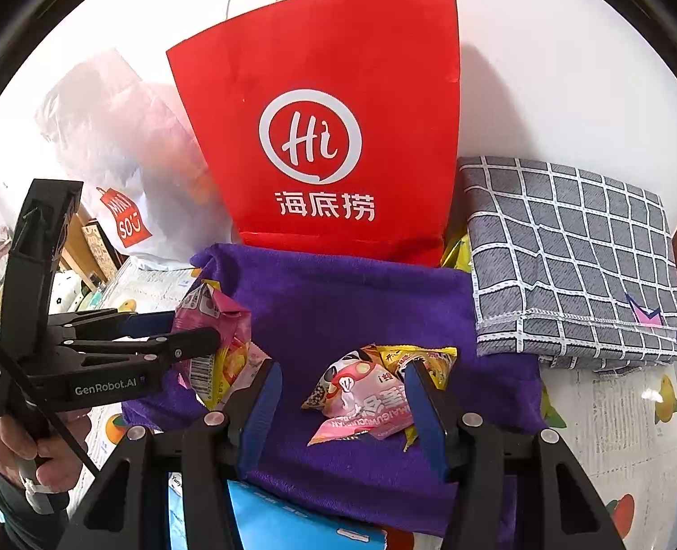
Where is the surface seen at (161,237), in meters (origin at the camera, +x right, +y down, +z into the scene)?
(-0.215, -0.050, 0.285)

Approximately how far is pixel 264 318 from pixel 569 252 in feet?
1.049

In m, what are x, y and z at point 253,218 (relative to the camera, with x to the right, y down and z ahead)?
(-0.091, -0.061, 0.281)

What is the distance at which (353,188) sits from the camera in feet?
0.723

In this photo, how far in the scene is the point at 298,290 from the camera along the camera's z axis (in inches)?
11.40

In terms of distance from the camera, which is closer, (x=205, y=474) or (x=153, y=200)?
(x=205, y=474)

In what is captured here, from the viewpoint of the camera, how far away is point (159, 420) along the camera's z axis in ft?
0.573

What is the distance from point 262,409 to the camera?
8.0 centimetres

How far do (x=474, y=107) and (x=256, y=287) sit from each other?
0.320 meters

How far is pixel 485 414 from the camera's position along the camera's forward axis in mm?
170

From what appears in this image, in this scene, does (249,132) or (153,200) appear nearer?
(249,132)

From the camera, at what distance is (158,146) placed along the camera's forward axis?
0.755 feet

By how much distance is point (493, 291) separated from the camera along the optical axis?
19.7 centimetres

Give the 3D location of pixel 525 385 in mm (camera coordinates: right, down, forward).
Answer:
(138, 79, 157)

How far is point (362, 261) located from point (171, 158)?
0.785 ft

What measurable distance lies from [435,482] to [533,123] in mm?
365

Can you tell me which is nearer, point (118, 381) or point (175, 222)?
point (118, 381)

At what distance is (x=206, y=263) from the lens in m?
0.303

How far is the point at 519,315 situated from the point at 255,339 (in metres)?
0.233

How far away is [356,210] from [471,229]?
0.110 meters

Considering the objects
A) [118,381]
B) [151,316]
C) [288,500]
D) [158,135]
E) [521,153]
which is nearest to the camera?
[118,381]

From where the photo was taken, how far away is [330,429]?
0.522 ft

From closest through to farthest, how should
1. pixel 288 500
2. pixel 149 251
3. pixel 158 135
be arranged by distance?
pixel 288 500
pixel 158 135
pixel 149 251
